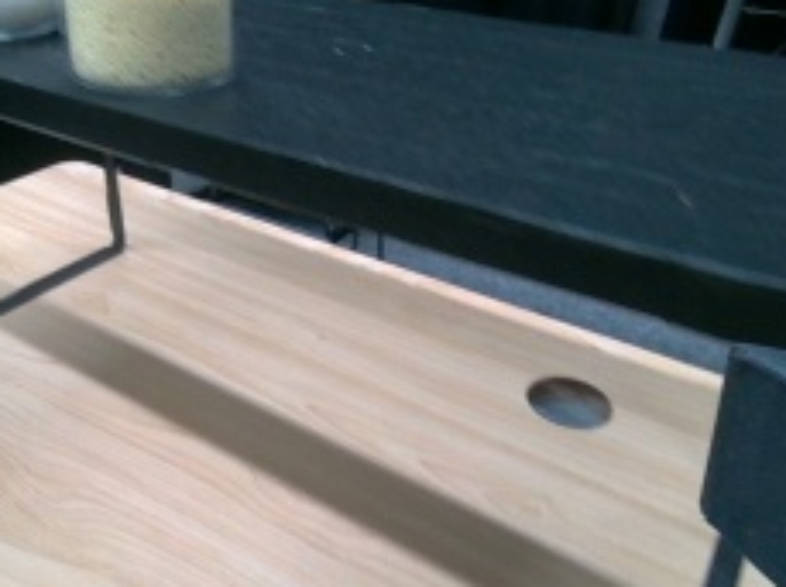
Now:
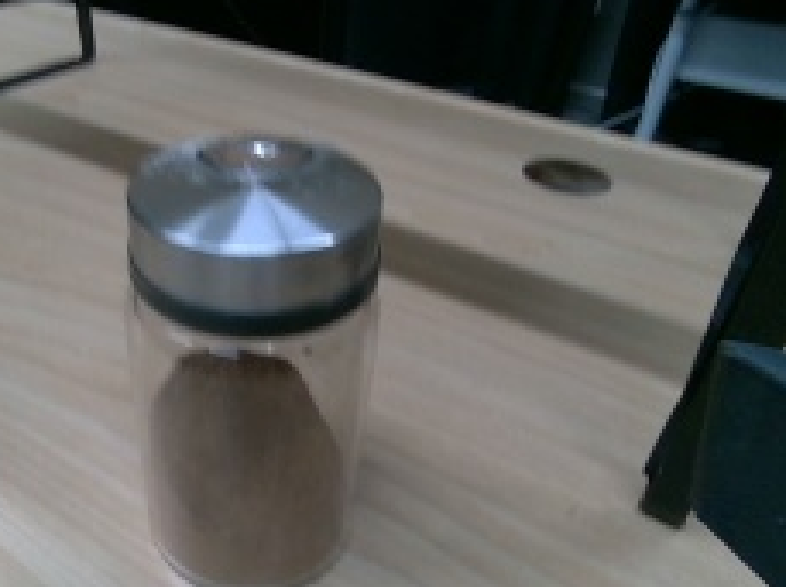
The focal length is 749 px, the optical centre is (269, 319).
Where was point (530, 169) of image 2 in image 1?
[533, 392]
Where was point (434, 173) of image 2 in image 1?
[442, 401]
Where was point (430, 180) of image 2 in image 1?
[438, 410]
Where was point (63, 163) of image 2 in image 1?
[95, 393]
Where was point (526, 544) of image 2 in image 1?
out of view
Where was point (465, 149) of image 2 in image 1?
[472, 364]
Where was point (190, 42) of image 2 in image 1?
[213, 219]
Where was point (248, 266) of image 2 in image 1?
out of view
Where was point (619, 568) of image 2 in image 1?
out of view
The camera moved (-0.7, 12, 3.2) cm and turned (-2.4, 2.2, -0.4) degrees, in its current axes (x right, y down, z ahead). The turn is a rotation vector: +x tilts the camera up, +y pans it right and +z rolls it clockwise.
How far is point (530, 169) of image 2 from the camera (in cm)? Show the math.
Same point in image 1: (533, 392)
Lens distortion: small
Corrected for the turn = (533, 392) rotated by (2.4, -2.2, 0.4) degrees = (500, 361)
Disparity in y = 361 - 169 = 192 px
Pixels from centre = 361 - 319 = 42 px
Depth = (focal length * move down - pixels from centre * move ahead) / disparity = (749 * 12 - 42 * 3.2) / 192 = (8988 - 134.4) / 192 = 8853.6 / 192 = 46.1 cm
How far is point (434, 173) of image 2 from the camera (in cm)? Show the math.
Same point in image 1: (442, 401)
Lens distortion: small
Corrected for the turn = (442, 401) rotated by (2.4, -2.2, 0.4) degrees = (411, 370)
Disparity in y = 370 - 173 = 197 px
Pixels from centre = 370 - 319 = 51 px
Depth = (focal length * move down - pixels from centre * move ahead) / disparity = (749 * 12 - 51 * 3.2) / 197 = (8988 - 163.2) / 197 = 8824.8 / 197 = 44.8 cm
